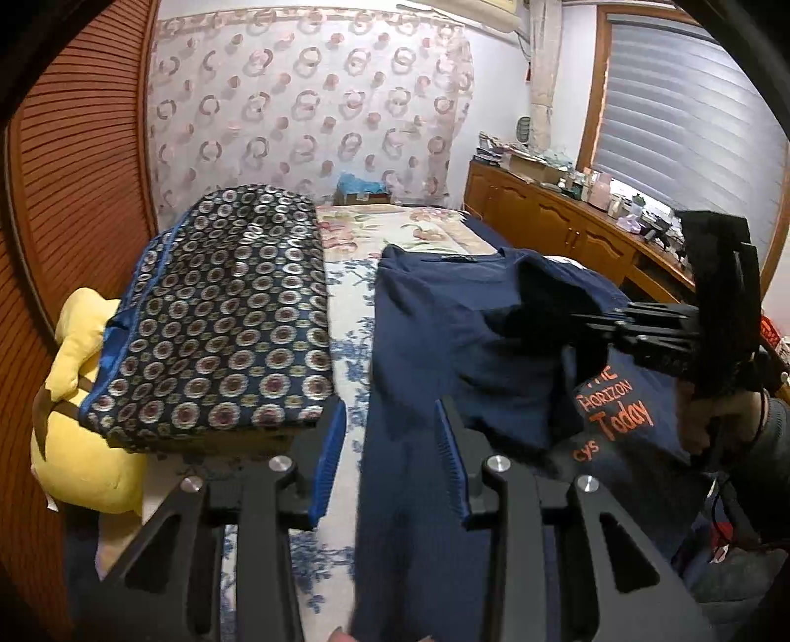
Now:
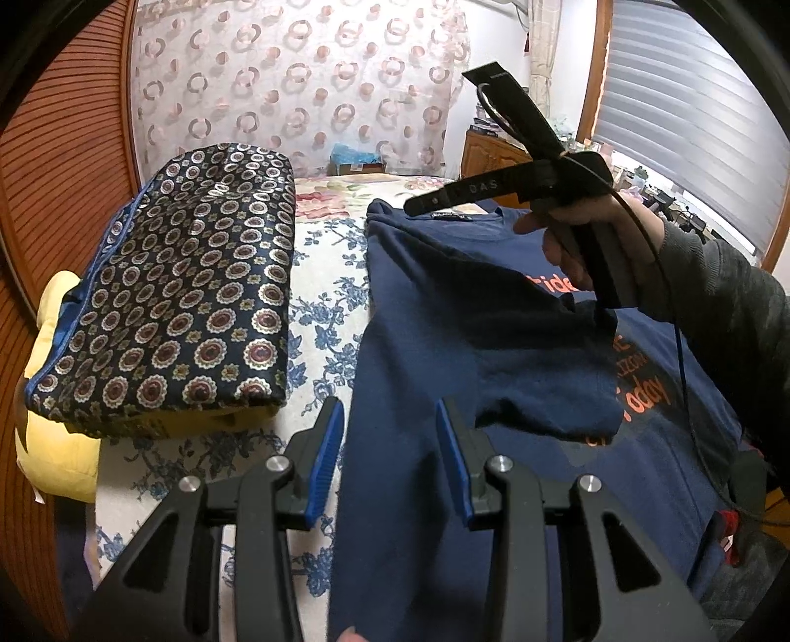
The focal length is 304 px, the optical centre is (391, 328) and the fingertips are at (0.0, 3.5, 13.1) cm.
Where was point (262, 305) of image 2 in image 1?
[312, 347]
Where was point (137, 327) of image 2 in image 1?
[196, 359]
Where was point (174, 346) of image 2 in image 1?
[240, 378]
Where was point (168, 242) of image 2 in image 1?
[212, 279]
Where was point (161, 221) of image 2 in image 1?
[202, 259]
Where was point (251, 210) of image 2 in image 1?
[288, 256]
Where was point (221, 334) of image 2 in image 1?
[282, 370]
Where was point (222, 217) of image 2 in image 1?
[263, 261]
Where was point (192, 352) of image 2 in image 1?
[257, 384]
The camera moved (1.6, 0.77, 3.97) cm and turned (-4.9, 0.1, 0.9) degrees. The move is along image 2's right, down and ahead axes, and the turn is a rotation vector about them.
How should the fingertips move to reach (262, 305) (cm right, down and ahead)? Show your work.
Match in image 1: (312, 347)
Lens distortion: too large to triangulate
Depth by eye ≈ 13.9 cm
Right of the camera ≈ -6.3 cm
Down from the camera ≈ -1.1 cm
Offset = (right, down, depth) - fingertips = (-6.3, -1.1, 13.9) - (0.0, 3.5, 13.1) = (-6.3, -4.6, 0.8) cm
Between the fingers? no
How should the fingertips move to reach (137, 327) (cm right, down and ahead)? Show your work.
Match in image 1: (196, 359)
Lens distortion: too large to triangulate
Depth by eye ≈ 12.1 cm
Right of the camera ≈ -13.7 cm
Down from the camera ≈ -0.1 cm
Offset = (right, down, depth) - fingertips = (-13.7, -0.1, 12.1) - (0.0, 3.5, 13.1) = (-13.7, -3.6, -1.0) cm
Between the fingers? no
